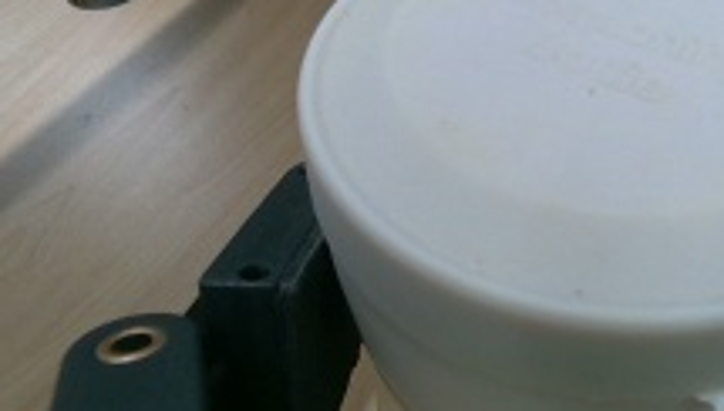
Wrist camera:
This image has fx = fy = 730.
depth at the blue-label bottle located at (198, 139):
no blue-label bottle visible
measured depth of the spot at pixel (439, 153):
0.064 m
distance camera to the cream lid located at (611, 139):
0.063 m
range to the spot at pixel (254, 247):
0.081 m
